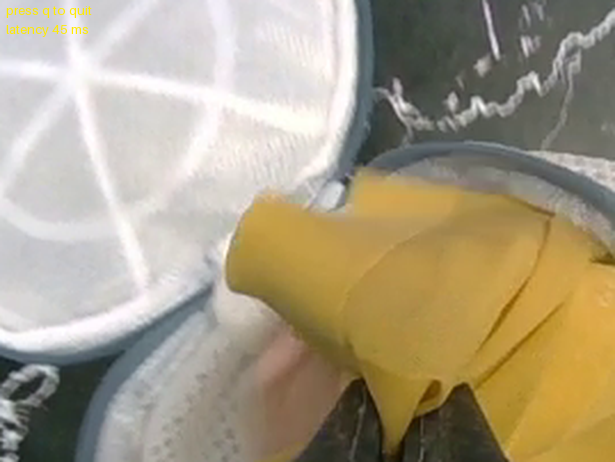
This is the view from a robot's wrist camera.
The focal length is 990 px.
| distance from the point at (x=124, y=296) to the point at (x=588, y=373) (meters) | 0.16 |
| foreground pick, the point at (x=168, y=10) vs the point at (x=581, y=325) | point at (x=581, y=325) |
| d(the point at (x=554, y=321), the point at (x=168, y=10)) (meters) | 0.19 |
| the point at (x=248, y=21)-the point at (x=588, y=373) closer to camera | point at (x=588, y=373) |
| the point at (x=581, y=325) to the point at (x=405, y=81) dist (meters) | 0.17 |
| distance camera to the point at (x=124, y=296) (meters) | 0.28 |
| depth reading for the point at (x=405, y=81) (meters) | 0.31 |
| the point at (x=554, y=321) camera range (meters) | 0.14 |
